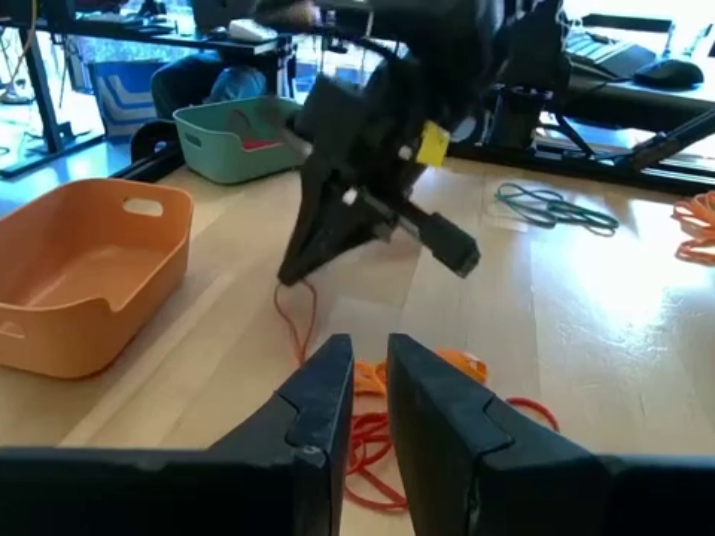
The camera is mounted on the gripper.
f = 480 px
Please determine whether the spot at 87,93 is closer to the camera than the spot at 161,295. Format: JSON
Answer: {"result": false}
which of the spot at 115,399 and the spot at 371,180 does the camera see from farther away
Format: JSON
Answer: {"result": "spot at 371,180"}
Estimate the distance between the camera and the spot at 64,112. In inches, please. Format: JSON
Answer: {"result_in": 108.5}
